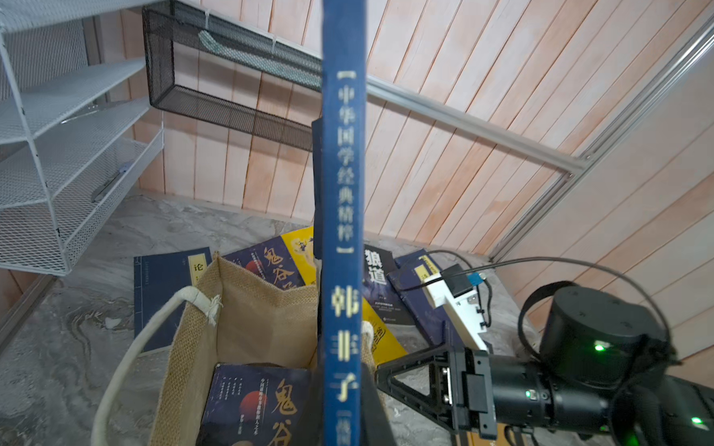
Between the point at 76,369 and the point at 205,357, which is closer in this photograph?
the point at 205,357

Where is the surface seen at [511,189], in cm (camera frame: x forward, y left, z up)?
(87.2, -47.9, 9.8)

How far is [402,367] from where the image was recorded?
10.36 inches

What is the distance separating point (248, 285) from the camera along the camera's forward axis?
12.02 inches

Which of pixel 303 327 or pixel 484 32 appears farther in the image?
pixel 484 32

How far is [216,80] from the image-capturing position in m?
0.524

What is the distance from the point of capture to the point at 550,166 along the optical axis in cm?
84.3

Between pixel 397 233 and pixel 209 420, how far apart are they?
2.182ft

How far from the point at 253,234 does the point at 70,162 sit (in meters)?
0.365

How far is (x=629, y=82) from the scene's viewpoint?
714mm

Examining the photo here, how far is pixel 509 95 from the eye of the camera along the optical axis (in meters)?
0.683

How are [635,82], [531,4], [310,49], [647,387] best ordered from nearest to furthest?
[647,387], [310,49], [531,4], [635,82]

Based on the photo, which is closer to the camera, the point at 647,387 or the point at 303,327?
the point at 647,387

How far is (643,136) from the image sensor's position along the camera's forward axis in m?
0.722

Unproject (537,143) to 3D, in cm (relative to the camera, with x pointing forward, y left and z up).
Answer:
(74.0, -47.2, 19.6)

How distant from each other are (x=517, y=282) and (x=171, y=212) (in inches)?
41.38

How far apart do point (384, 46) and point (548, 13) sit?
13.90 inches

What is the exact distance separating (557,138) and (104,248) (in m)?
1.104

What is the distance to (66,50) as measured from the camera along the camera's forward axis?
382 mm

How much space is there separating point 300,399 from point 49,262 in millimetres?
380

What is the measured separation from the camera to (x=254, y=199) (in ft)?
2.285

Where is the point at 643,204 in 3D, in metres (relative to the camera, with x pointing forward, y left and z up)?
(0.705, -0.701, 0.043)

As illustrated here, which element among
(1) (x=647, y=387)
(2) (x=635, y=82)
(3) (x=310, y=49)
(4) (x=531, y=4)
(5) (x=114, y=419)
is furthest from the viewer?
(2) (x=635, y=82)
